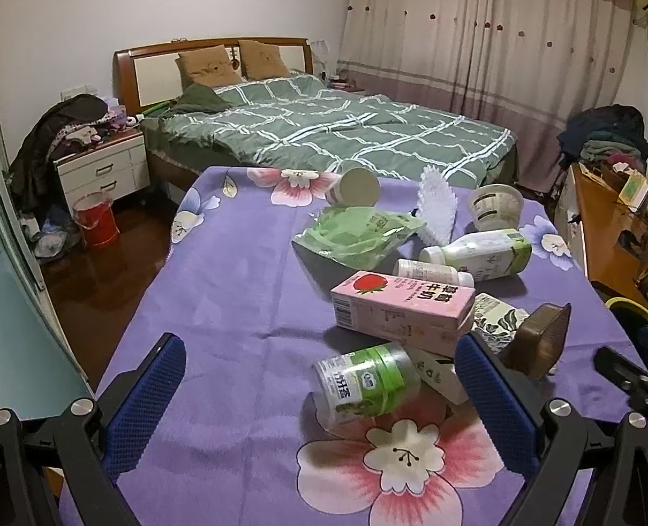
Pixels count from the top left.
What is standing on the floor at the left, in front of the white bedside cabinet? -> It is a red bucket.
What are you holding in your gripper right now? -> Nothing; the gripper is open and its jaws are empty.
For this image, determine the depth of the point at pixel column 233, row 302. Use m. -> 0.33
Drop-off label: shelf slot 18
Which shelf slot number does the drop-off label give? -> Slot 18
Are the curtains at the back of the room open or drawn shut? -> The curtains are drawn shut.
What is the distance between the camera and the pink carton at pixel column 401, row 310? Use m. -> 0.25
